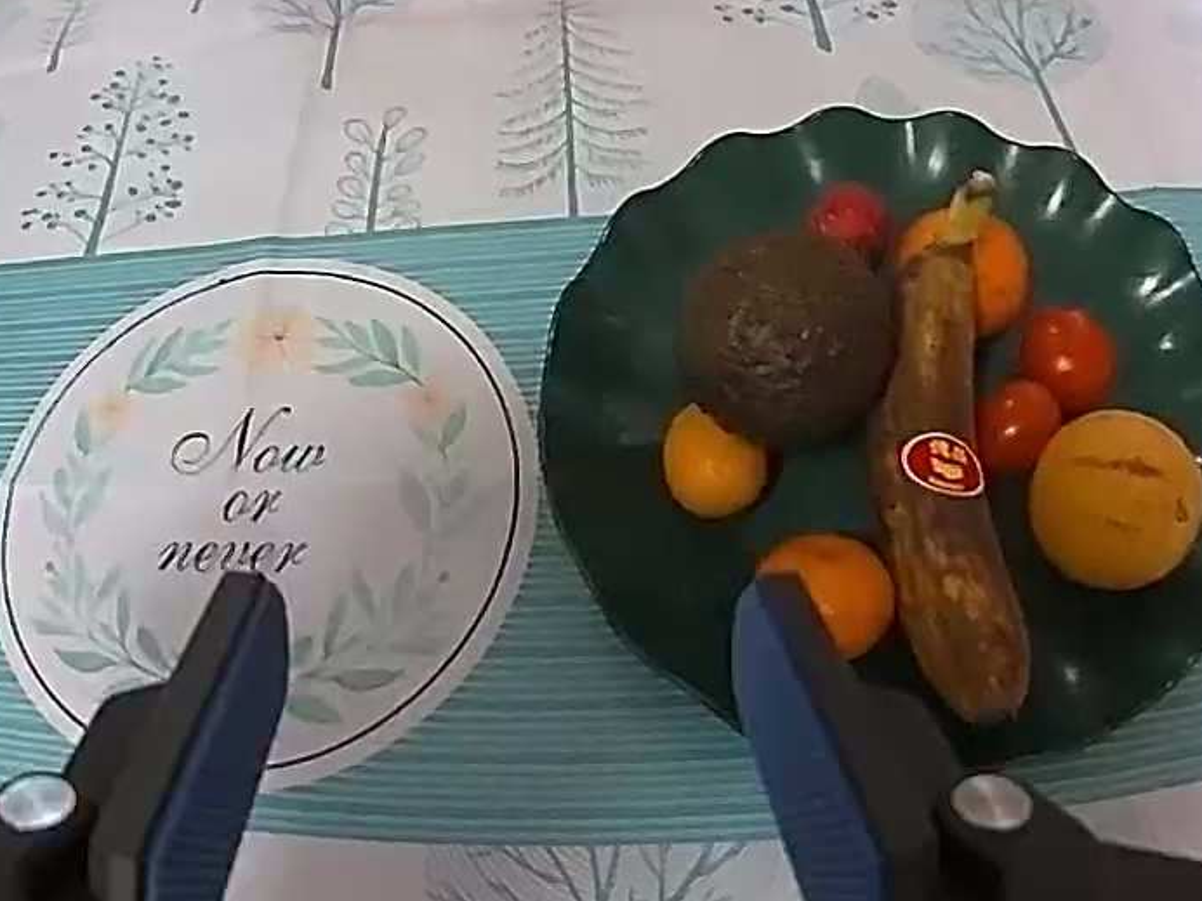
Q: How wide does the hand have to open to take the avocado (m)? A rough figure will do.
A: 0.06 m
Q: What depth would a depth sensor at the camera report for the avocado (m)? A rough figure will do.
A: 0.28 m
